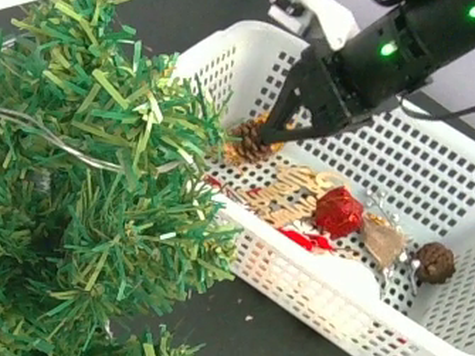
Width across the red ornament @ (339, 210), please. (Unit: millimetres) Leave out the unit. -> 43
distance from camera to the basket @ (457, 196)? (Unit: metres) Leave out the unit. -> 0.554
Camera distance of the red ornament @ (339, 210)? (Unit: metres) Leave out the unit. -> 0.534
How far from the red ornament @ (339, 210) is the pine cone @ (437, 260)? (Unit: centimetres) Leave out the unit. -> 10.3
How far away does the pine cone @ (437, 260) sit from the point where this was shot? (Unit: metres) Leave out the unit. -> 0.526
